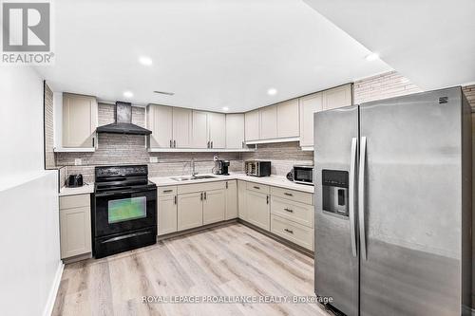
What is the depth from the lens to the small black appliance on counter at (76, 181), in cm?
293.2
